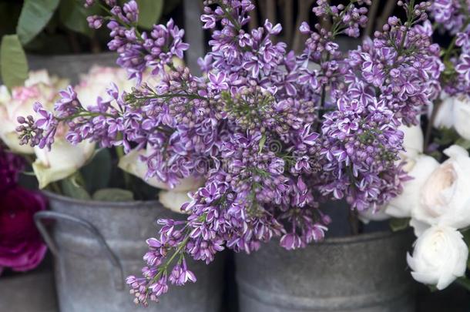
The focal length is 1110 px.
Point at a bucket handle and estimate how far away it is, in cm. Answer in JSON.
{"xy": [91, 230], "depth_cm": 141.1}
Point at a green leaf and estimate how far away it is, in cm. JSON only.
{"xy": [98, 171], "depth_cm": 152.1}
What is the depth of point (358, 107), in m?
1.18
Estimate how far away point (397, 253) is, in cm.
142.0
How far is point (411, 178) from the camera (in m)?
1.32
